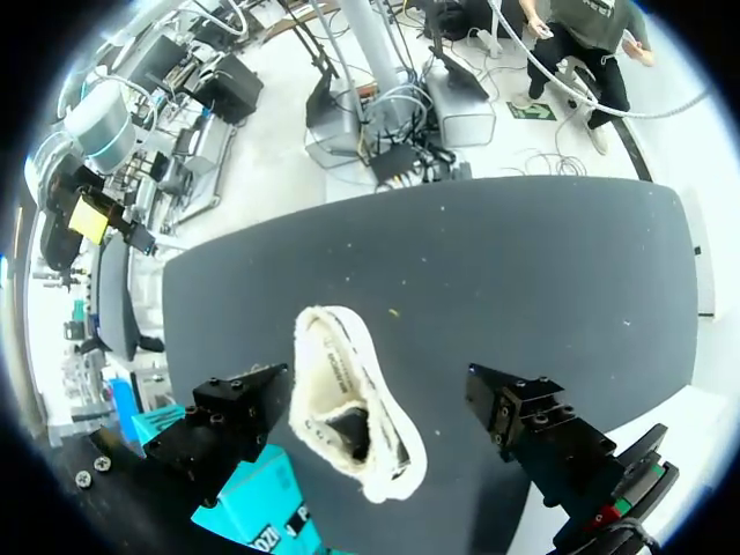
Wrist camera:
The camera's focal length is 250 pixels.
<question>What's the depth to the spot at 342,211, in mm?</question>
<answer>Roughly 315 mm.</answer>
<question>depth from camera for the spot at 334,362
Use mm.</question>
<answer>Roughly 274 mm.</answer>
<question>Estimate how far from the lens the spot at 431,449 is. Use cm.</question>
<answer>Roughly 26 cm.</answer>
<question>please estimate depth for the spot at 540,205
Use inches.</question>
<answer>Roughly 10 in.</answer>
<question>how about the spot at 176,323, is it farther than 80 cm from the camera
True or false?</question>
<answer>False.</answer>
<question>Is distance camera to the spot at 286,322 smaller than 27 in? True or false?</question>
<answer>True.</answer>
